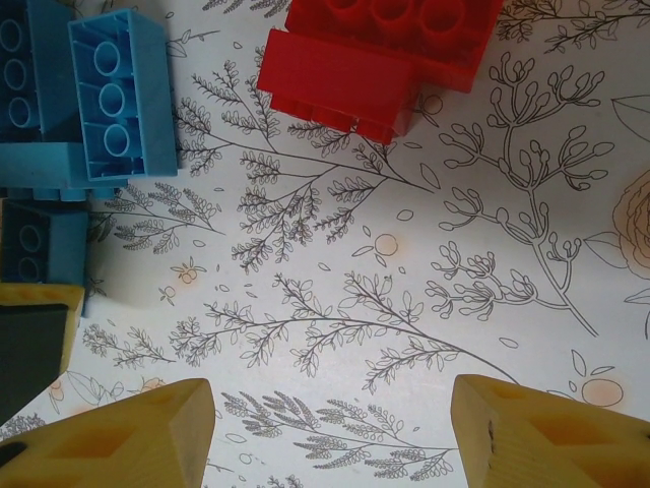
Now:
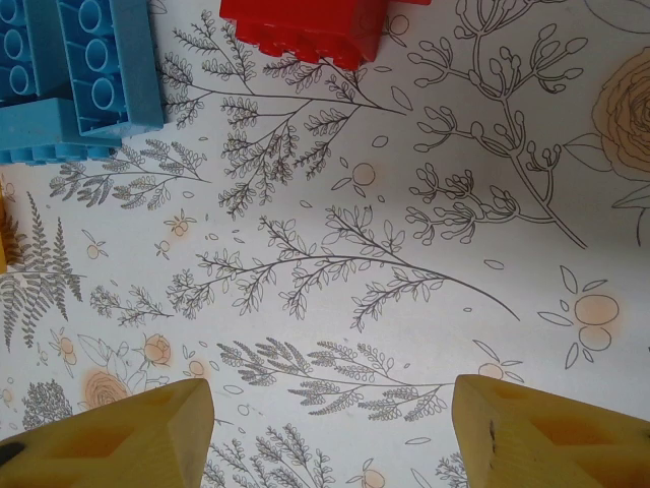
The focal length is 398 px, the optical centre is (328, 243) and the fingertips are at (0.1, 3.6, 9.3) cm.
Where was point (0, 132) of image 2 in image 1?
[0, 169]
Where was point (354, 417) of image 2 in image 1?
[360, 473]
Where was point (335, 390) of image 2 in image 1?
[342, 447]
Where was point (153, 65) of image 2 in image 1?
[169, 110]
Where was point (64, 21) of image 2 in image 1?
[77, 60]
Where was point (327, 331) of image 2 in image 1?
[338, 391]
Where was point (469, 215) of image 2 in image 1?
[488, 294]
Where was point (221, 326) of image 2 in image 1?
[227, 376]
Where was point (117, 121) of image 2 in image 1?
[132, 171]
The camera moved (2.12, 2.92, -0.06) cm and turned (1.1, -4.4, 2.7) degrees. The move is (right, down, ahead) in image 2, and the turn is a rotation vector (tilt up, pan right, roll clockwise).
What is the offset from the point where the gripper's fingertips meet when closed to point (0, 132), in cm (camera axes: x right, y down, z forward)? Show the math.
In image 1: (0, 169)
Lens distortion: small
Corrected for the turn = (0, 169) rotated by (-1.1, 4.4, -2.7) degrees = (47, 195)
Parallax in y = 195 − 132 = 63 px
Pixels from centre = 195 − 243 = -48 px
Depth = (focal length × move down − pixels from centre × move ahead) ÷ parallax = (398 × 2.92 − (-48) × (-0.06)) ÷ 63 = (1162.16 − 2.88) ÷ 63 = 1159.28 ÷ 63 = 18.4 cm
Right of the camera ≈ -15.4 cm
Down from the camera ≈ -5.2 cm
Offset = (right, down, depth) − fingertips = (-15.4, -5.2, 18.4) − (0.1, 3.6, 9.3) = (-15.5, -8.8, 9.1) cm
Between the fingers? no
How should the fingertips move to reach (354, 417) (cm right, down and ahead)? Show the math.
In image 1: (360, 473)
Lens distortion: small
Corrected for the turn = (360, 473) rotated by (-1.1, 4.4, -2.7) degrees = (403, 483)
Parallax in y = 483 − 417 = 66 px
Pixels from centre = 483 − 243 = 240 px
Depth = (focal length × move down − pixels from centre × move ahead) ÷ parallax = (398 × 2.92 − 240 × (-0.06)) ÷ 66 = (1162.16 − (-14.4)) ÷ 66 = 1176.56 ÷ 66 = 17.8 cm
Right of the camera = (x − centre x) × depth ÷ focal length = (354 − 328) × 17.8 ÷ 398 = 1.2 cm
Down from the camera = (y − centre y) × depth ÷ focal length = (417 − 243) × 17.8 ÷ 398 = 7.8 cm
Offset = (right, down, depth) − fingertips = (1.2, 7.8, 17.8) − (0.1, 3.6, 9.3) = (1.1, 4.2, 8.5) cm
Between the fingers? no
